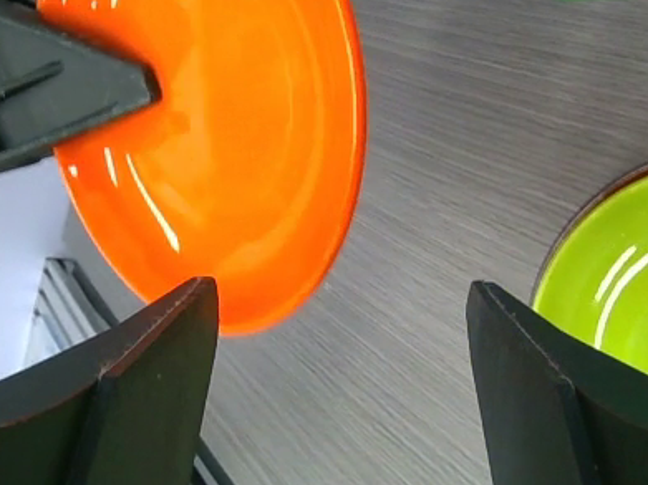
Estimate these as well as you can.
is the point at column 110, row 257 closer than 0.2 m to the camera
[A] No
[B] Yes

A

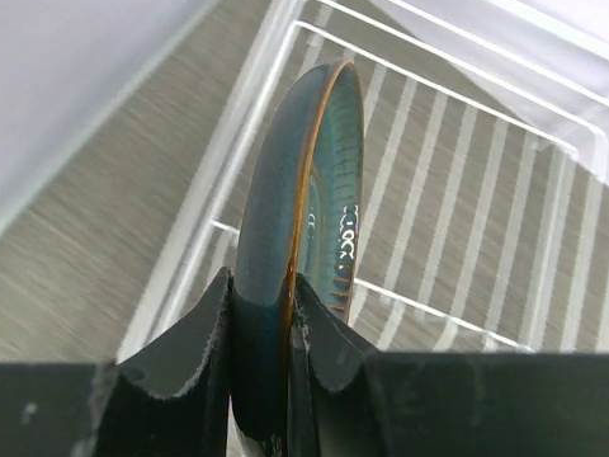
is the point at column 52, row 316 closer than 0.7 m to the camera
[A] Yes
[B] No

A

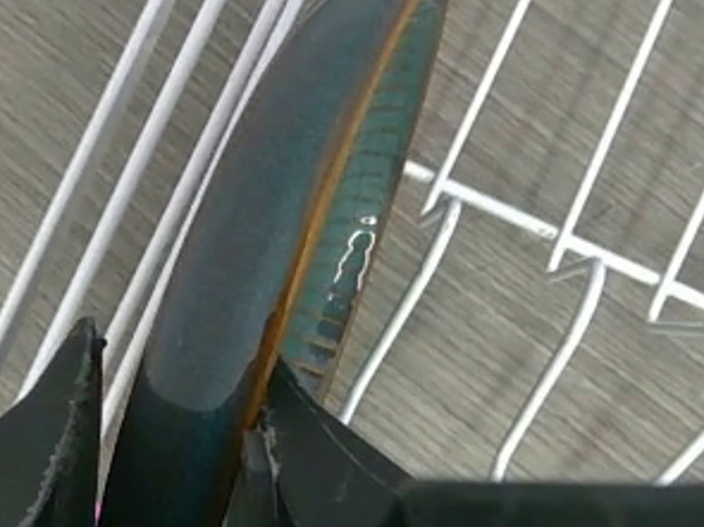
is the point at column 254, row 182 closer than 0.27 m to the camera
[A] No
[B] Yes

B

